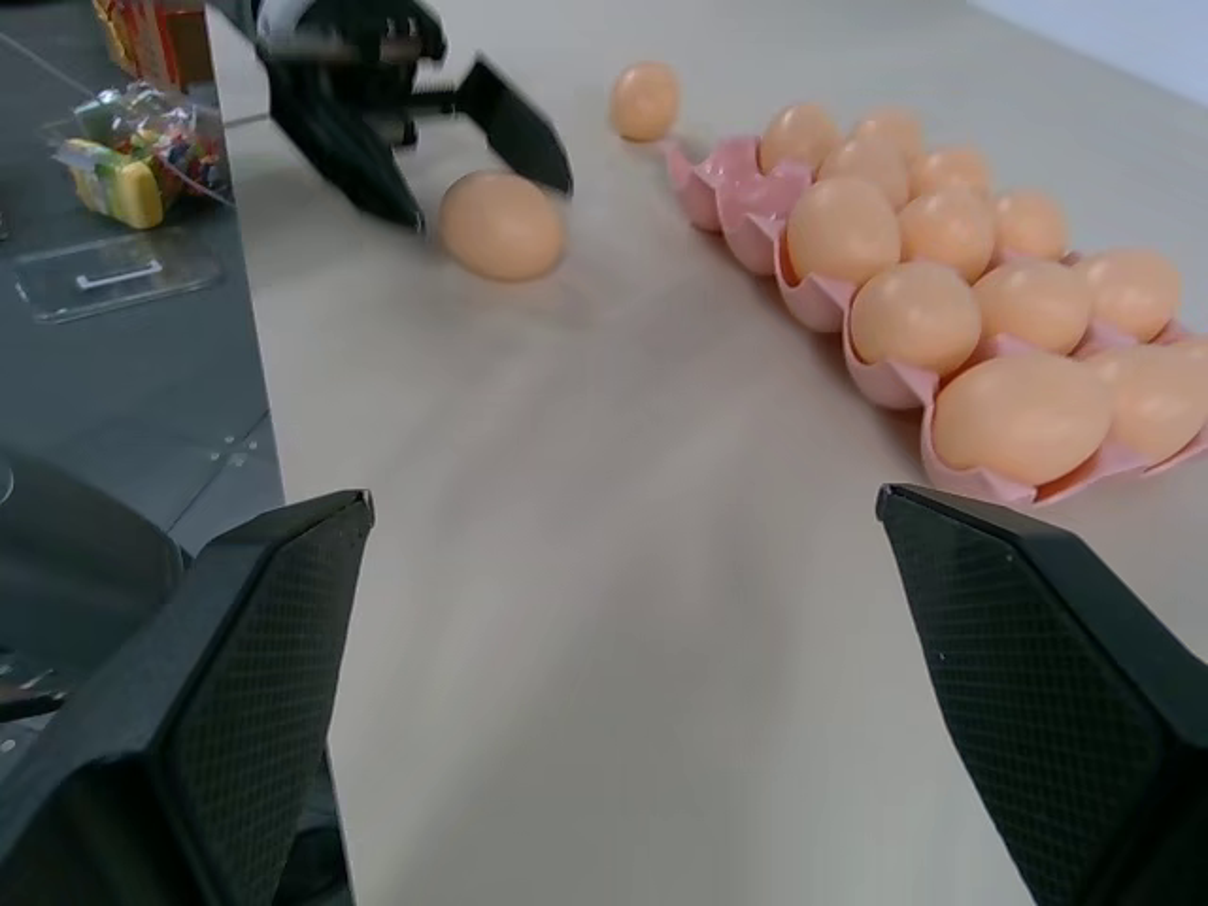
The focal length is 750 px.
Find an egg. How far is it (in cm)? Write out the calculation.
Location: (1025, 416)
Edges: (1008, 478), (1037, 353)
Size in the image = sqrt((1037 - 1008)^2 + (478 - 353)^2) = 128 px
Actual size: about 3.8 cm
Distance = focal length * actual size / size in the image = 750 * 3.8 / 128 = 22.3 cm
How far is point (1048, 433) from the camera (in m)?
0.21
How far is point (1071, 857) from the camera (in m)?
0.07
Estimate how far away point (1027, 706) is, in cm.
7.0
